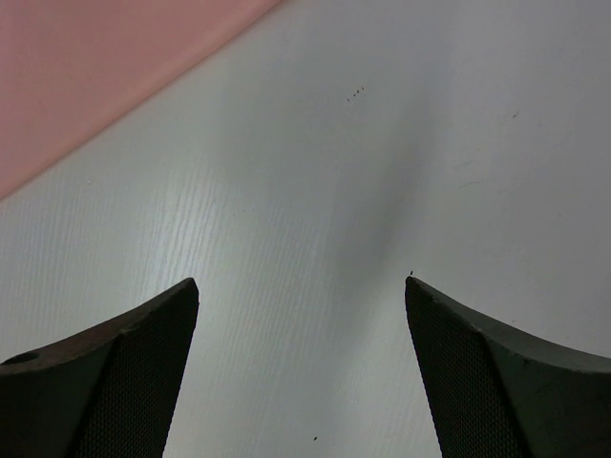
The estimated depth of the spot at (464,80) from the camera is 24 centimeters.
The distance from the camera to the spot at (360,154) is 25 centimeters.
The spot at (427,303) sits 13 centimeters from the camera.
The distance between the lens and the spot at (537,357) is 7 centimeters.
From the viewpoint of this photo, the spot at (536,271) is 25 centimeters away.
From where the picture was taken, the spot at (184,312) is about 13 centimeters away.
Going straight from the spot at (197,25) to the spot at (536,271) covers 28 centimeters.
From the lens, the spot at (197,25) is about 25 centimeters away.
